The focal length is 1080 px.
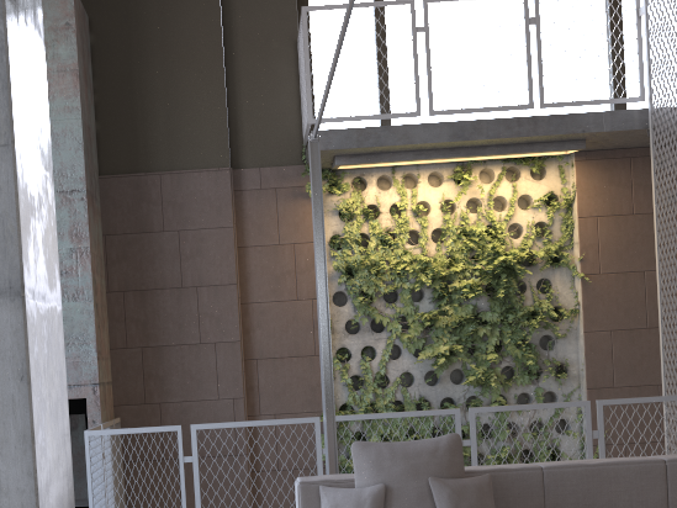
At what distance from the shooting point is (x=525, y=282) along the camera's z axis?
32.7 ft

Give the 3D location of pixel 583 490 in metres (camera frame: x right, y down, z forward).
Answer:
(1.24, 1.20, 5.52)

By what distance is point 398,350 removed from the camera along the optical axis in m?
10.0

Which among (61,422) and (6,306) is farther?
(61,422)

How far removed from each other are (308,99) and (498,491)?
4381mm

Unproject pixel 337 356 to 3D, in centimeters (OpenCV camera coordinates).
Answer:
(-1, 93, 978)

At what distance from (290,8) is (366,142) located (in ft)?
5.64

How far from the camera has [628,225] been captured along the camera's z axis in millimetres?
9909

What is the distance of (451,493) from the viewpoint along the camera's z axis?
5197 mm

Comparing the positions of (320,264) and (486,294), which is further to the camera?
(486,294)

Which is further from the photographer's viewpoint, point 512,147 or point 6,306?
point 512,147

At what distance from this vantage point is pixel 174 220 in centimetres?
953

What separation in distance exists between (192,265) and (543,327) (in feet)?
10.4

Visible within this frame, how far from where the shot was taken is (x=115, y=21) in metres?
9.68

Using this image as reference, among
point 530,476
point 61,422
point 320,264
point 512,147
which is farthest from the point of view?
point 512,147

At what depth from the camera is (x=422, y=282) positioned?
32.1 feet

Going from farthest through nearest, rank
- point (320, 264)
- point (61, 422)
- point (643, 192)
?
1. point (643, 192)
2. point (320, 264)
3. point (61, 422)

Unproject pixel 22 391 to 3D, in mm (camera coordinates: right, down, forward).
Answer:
(-751, 323, 2505)

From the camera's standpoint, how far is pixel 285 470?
31.2 ft

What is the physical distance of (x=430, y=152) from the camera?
9285mm

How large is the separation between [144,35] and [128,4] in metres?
0.30

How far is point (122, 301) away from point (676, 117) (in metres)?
4.68

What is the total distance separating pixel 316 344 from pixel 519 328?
6.03 ft
